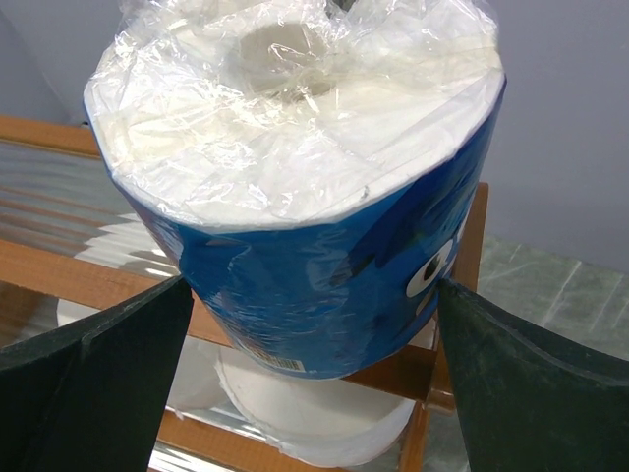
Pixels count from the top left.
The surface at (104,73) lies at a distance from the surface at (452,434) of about 17 in.
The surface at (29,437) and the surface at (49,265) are 6 in apart.
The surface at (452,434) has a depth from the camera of 16 in.
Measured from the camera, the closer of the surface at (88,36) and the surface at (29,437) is the surface at (29,437).
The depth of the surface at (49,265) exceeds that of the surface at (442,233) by 4 in.
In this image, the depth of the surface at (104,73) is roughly 4 in.
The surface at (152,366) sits 5 in from the camera.
